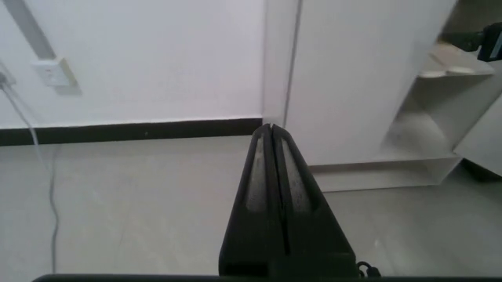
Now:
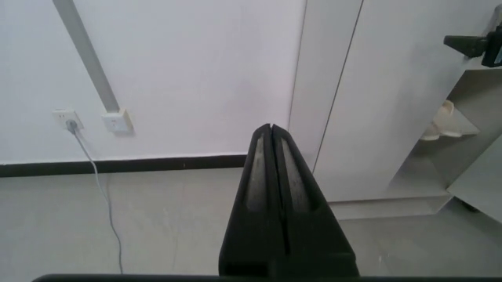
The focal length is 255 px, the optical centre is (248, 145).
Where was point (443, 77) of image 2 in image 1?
out of view
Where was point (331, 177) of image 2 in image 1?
[309, 126]
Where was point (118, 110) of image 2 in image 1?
[53, 57]
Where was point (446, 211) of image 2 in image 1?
[452, 181]
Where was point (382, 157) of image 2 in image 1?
[371, 96]
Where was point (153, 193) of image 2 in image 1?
[105, 165]
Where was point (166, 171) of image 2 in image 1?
[123, 141]
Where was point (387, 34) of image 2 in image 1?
out of view
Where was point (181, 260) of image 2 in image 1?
[130, 240]
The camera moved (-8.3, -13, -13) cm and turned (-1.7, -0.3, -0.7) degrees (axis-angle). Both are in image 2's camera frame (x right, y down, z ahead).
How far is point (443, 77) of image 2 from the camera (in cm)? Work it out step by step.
In image 1: out of view, so can't triangulate
Estimated depth: about 44.0 cm
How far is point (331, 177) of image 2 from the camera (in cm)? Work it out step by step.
In image 1: (309, 126)
Lens distortion: small
With the camera's turn undone = (309, 126) rotated by (1.7, 0.3, 0.7) degrees = (311, 119)
Parallax in y = 119 - 177 = -58 px
Pixels from centre = 119 - 145 = -26 px
Depth = (focal length * move down - pixels from centre * move ahead) / parallax = (255 * (-13) - (-26) * (-13)) / (-58) = (-3315 - 338) / (-58) = -3653 / (-58) = 63.0 cm
